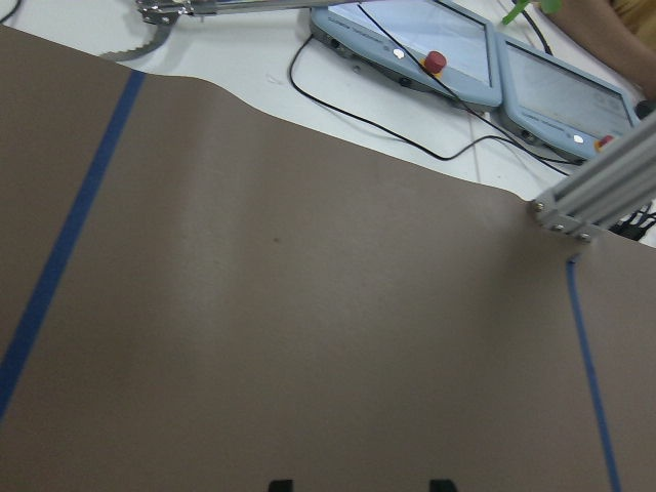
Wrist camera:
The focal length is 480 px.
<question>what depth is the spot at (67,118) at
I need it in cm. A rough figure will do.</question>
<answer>Close to 31 cm.</answer>
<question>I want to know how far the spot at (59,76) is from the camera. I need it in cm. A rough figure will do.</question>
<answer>The depth is 32 cm.</answer>
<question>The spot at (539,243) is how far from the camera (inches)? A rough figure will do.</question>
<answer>It's about 17 in away.</answer>
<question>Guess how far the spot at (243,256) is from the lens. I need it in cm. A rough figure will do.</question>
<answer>Depth: 31 cm.</answer>
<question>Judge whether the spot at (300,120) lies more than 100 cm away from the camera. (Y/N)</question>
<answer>N</answer>
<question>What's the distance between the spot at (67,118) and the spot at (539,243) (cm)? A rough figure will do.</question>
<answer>I get 40 cm.</answer>
